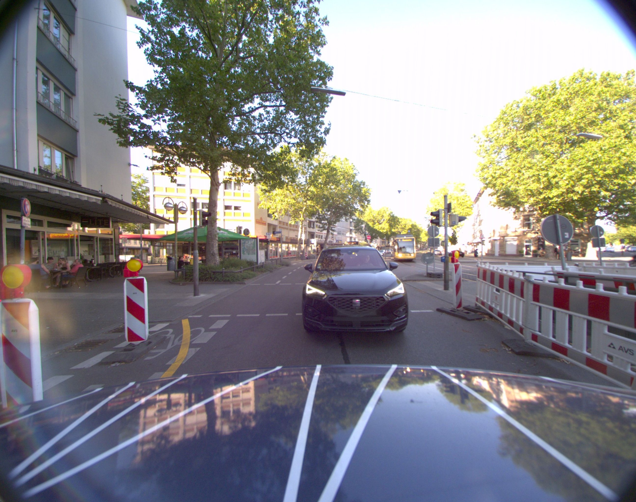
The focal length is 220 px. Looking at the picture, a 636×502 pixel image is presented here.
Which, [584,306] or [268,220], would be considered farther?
[268,220]

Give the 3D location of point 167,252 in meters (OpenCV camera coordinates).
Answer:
(-24.74, -0.16, 36.37)

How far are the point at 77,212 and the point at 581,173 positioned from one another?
129 ft

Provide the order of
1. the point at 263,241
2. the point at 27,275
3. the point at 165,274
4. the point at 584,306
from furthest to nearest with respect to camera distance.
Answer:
the point at 263,241 > the point at 165,274 > the point at 27,275 > the point at 584,306

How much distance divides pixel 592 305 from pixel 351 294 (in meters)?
2.67

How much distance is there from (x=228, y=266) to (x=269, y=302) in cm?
560

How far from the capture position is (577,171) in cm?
2377

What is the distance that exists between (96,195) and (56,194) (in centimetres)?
123

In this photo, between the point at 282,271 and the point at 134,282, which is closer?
the point at 134,282

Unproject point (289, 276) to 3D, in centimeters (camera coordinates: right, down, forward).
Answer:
(-183, 140, 1359)

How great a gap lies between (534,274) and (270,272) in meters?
12.7

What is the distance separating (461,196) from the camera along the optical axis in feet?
164

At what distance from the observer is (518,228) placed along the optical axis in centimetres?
3967

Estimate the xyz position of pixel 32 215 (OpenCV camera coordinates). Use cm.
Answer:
(-1179, -156, 918)

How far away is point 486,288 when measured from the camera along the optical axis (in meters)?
4.70

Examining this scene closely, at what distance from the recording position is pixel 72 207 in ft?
32.2

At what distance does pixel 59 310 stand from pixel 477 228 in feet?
268

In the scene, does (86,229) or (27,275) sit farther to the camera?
(86,229)

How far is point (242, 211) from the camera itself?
3177cm

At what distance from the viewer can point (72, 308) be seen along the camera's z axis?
6.55 metres

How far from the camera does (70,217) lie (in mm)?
11198

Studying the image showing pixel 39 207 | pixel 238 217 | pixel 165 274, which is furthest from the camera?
pixel 238 217

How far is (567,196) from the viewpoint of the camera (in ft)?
85.1
